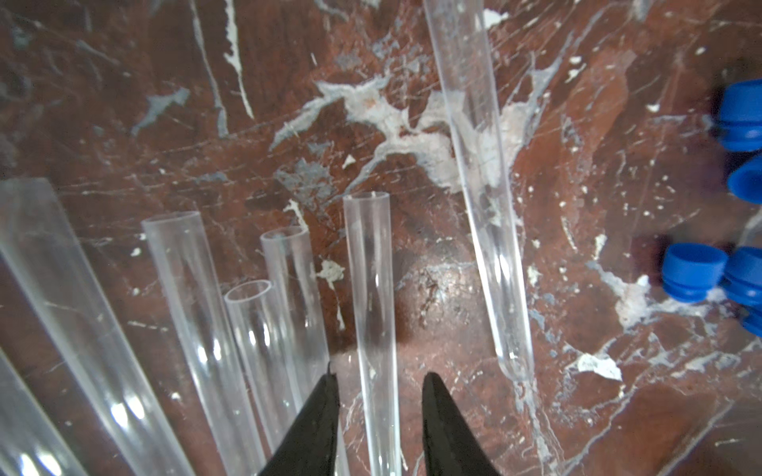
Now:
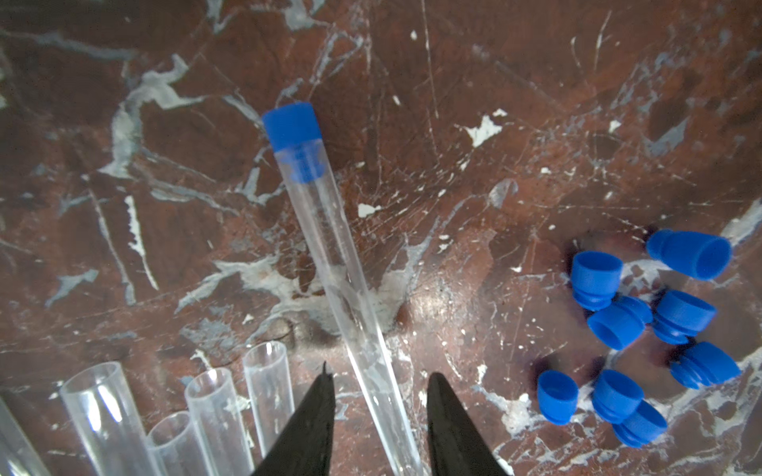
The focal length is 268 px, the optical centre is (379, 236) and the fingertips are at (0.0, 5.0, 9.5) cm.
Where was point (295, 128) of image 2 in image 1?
out of view
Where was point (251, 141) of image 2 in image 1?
out of view
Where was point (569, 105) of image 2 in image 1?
out of view
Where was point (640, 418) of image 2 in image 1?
out of view
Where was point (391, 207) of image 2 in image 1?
[519, 16]
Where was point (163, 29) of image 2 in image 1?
out of view
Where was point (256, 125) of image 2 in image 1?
out of view
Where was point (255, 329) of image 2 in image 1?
[356, 176]
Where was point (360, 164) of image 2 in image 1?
out of view
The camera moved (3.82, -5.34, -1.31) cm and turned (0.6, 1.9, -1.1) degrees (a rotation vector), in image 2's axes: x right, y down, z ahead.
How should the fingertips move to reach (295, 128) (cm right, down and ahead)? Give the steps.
In image 1: out of view, so can't triangulate
Depth by eye ≈ 7.8 cm
Right of the camera ≈ -2.5 cm
Down from the camera ≈ -2.9 cm
From the fingertips = (right, down, depth) - fingertips = (-2.5, -2.9, 7.8) - (0.0, 5.0, 9.5) = (-2.5, -7.9, -1.7) cm
If I closed now, would that point be between the fingertips? no
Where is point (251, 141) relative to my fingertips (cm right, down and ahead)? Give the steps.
In image 1: out of view, so can't triangulate
Depth by eye ≈ 8.8 cm
Right of the camera ≈ -4.2 cm
Down from the camera ≈ -2.9 cm
From the fingertips = (right, down, depth) - fingertips = (-4.2, -2.9, 8.8) - (0.0, 5.0, 9.5) = (-4.2, -7.9, -0.7) cm
If I closed now, would that point be between the fingertips? no
